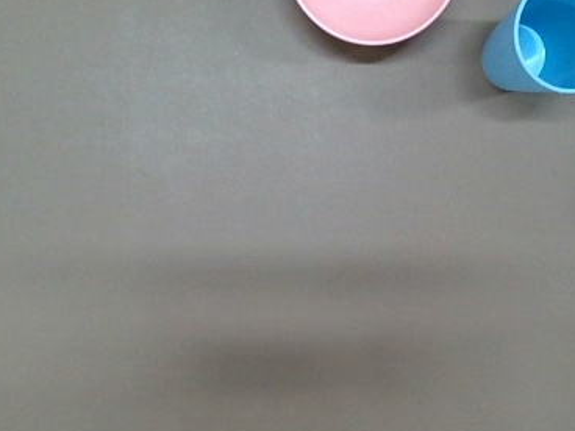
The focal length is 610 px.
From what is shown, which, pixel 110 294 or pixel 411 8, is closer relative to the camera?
pixel 411 8

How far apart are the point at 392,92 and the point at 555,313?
0.810 feet

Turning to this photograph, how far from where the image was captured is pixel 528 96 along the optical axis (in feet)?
1.73

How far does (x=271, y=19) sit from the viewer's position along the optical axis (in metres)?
0.52

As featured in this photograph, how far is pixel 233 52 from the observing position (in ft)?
1.69

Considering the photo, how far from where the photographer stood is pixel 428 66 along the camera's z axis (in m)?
0.52

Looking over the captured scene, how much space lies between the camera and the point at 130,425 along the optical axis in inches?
21.28

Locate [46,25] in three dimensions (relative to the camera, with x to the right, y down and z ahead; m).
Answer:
(-0.200, -0.157, 0.511)

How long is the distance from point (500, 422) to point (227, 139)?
0.36 m

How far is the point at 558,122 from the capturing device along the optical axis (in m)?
0.53

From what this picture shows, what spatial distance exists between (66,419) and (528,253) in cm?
44.4

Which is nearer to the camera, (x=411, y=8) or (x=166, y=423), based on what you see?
(x=411, y=8)

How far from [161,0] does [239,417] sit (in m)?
0.37

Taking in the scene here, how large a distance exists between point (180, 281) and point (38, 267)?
0.12 meters

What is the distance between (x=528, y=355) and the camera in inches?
21.44

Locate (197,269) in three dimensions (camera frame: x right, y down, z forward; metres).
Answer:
(-0.079, 0.048, 0.530)

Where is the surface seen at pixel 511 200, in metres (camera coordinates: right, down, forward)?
(0.197, -0.012, 0.533)

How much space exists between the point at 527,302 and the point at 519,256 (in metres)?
0.04

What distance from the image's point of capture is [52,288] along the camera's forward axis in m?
0.53

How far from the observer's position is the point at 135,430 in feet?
1.77

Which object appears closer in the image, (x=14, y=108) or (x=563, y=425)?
(x=14, y=108)
